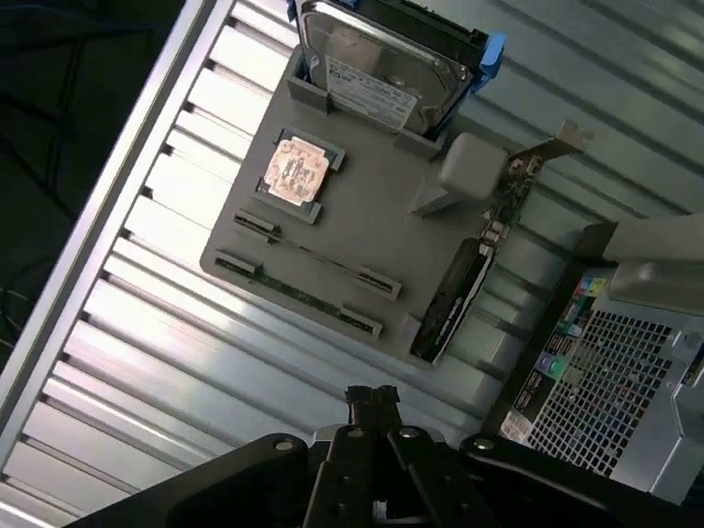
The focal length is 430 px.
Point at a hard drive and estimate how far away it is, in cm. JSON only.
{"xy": [392, 63], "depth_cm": 23.2}
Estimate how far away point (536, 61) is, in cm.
36.4
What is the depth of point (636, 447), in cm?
22.8
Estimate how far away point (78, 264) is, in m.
0.37
